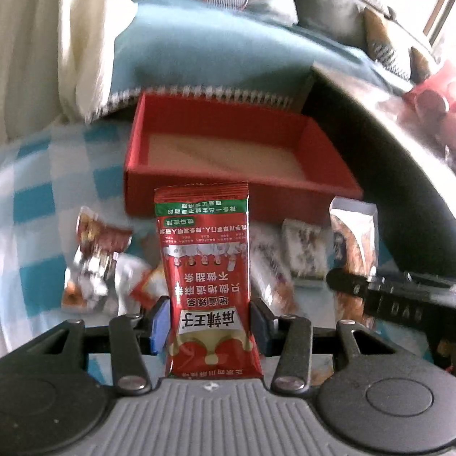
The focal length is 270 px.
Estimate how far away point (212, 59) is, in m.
0.337
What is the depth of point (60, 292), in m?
0.240
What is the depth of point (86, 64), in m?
0.258
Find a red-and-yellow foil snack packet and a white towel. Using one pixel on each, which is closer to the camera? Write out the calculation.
Red-and-yellow foil snack packet: pixel (201, 222), depth ~ 15.0 cm
White towel: pixel (24, 62), depth ~ 23.4 cm
Depths: 15.0 < 23.4
Answer: red-and-yellow foil snack packet
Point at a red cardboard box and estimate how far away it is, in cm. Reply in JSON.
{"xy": [183, 140], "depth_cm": 39.5}
